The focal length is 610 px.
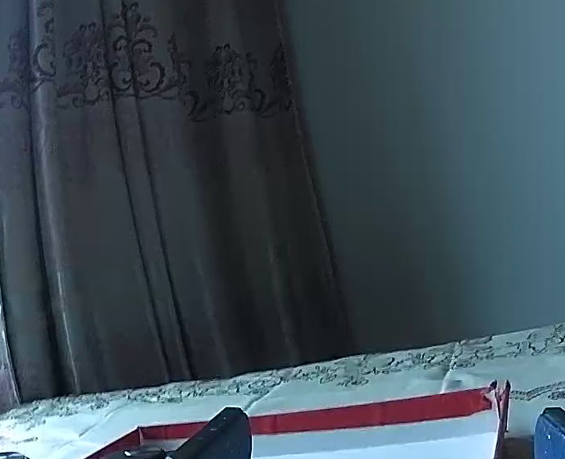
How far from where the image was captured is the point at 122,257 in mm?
1137

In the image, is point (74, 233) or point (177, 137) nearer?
point (74, 233)

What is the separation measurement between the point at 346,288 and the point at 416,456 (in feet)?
3.724

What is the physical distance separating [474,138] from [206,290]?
2.143 feet

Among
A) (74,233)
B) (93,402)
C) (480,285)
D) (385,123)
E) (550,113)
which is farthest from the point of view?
(385,123)

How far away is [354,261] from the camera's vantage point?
150.0 cm

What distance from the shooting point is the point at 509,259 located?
123.9 centimetres

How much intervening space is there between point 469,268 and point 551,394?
870 mm

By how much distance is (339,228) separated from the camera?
1.521 meters

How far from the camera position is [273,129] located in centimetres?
154.5

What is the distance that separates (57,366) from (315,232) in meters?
0.751

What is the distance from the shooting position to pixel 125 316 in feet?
3.662

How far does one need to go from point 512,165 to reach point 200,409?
2.833 feet

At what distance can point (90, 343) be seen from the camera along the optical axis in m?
1.038

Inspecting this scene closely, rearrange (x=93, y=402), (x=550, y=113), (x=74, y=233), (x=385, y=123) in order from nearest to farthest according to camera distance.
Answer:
(x=93, y=402), (x=74, y=233), (x=550, y=113), (x=385, y=123)

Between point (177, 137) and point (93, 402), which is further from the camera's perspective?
point (177, 137)

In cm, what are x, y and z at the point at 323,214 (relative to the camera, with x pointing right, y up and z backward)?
(10.3, 3.8, -154.9)

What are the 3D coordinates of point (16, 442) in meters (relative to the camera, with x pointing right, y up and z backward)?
(-0.335, -0.248, -0.672)

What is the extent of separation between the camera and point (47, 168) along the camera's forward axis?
1.031 metres

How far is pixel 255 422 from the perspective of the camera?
47.3 cm

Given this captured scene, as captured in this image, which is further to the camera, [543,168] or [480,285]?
[480,285]

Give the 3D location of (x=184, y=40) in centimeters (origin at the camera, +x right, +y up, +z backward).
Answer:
(-24.1, 44.4, -139.7)

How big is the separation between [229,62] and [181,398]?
944 mm
